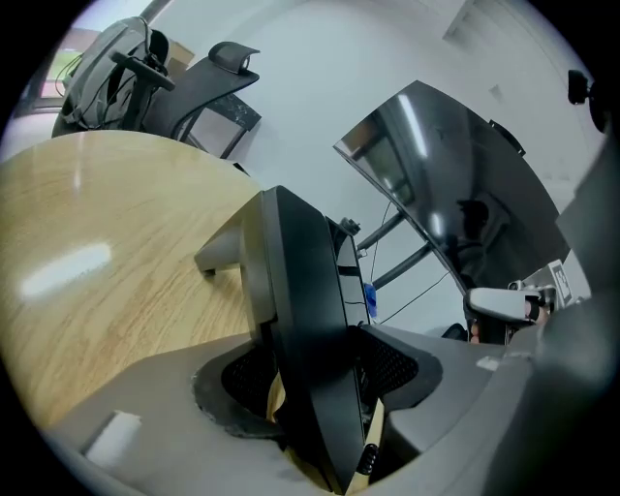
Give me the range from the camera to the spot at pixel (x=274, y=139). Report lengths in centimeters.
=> 85.1 cm.
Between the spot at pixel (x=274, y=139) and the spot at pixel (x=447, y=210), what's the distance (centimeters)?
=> 106.8 cm.
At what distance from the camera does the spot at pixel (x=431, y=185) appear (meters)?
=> 0.460 m.
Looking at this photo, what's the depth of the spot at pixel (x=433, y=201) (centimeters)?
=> 46.1 cm.
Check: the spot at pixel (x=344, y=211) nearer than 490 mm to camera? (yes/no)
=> No.
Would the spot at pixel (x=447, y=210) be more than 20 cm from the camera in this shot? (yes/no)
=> Yes.
